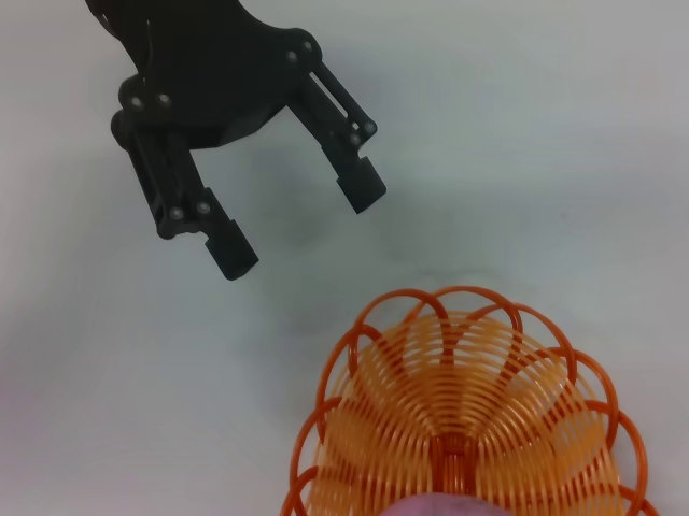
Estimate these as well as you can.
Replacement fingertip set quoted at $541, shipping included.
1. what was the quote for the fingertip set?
$541
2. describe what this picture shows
A black two-finger gripper hangs over a pale surface, with an orange woven basket at the lower right and a pinkish object partly visible at the bottom edge.
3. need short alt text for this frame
Black gripper near an orange woven basket
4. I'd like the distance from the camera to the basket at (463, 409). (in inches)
10.6 in
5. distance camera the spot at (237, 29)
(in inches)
8.6 in
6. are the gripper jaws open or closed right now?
The jaws are open, with a clear gap between the two fingertips.
